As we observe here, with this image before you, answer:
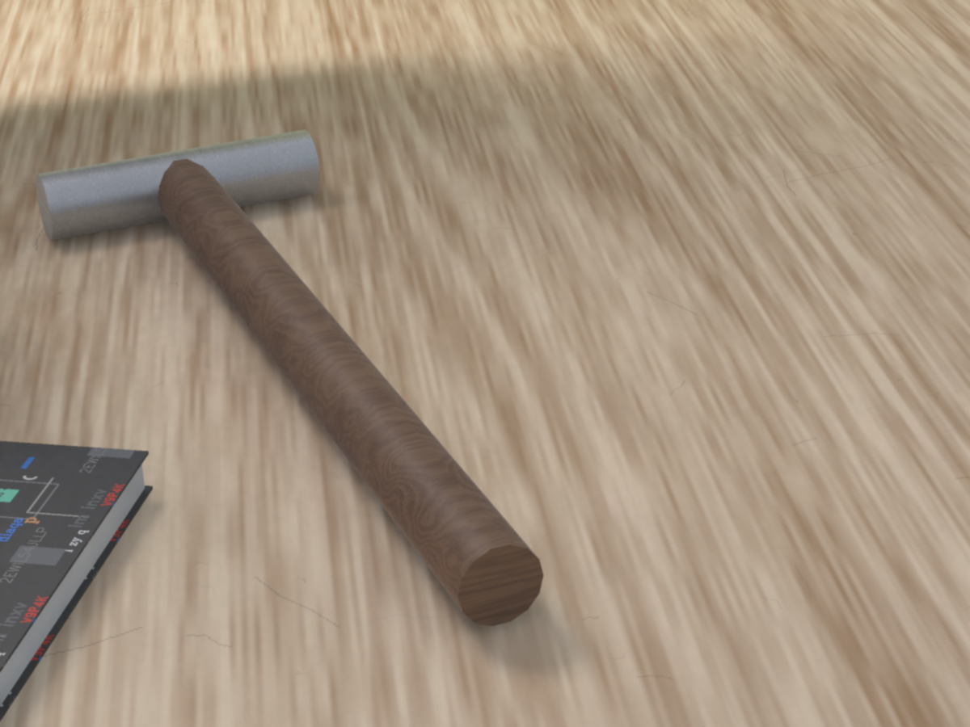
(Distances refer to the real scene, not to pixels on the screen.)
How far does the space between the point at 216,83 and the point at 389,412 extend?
15.81 inches

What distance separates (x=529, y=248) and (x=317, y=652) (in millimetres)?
274

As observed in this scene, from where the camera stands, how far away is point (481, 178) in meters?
0.836

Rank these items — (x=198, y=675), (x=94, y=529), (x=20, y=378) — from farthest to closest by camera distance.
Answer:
(x=20, y=378) > (x=94, y=529) > (x=198, y=675)

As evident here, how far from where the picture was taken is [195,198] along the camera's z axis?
0.760 m

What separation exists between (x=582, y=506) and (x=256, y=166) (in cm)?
26.8

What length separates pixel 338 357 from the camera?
632mm

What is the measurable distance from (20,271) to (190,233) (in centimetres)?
7.0

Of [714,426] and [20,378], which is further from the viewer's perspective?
[20,378]

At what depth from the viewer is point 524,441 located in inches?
24.90

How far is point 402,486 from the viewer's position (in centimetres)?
56.8

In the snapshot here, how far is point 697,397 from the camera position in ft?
2.151

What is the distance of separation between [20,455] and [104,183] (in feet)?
0.662

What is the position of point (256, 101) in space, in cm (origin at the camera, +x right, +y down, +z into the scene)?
(-10.7, -12.3, 93.3)

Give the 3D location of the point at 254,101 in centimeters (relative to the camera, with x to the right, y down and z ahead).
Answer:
(-10.8, -12.3, 93.3)

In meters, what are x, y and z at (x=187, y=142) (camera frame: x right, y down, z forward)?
(-0.132, -0.098, 0.885)

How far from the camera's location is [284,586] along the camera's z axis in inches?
22.08

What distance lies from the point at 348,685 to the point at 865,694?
13.3 cm

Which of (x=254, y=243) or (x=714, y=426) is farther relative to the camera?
(x=254, y=243)

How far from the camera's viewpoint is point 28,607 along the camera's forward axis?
0.531 metres

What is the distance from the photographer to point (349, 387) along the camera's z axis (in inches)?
24.23

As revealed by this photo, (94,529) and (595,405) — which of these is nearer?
(94,529)

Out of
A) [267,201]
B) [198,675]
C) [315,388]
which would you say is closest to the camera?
[198,675]
